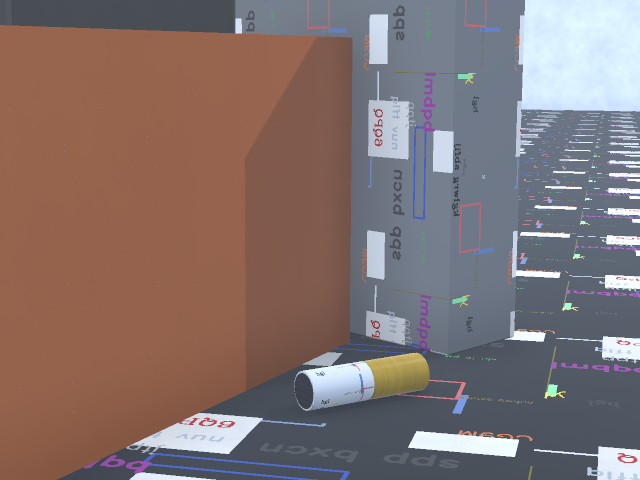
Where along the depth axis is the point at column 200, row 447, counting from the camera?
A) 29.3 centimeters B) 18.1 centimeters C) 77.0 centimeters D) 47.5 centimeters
D
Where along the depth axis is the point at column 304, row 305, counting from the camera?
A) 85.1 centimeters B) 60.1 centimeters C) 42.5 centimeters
B
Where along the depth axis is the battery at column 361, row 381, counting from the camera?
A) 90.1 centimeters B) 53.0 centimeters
B
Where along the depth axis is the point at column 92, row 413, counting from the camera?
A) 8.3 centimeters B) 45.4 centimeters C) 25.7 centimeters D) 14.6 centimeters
B
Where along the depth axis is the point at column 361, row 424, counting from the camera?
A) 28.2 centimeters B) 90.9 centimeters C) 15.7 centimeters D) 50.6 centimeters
D
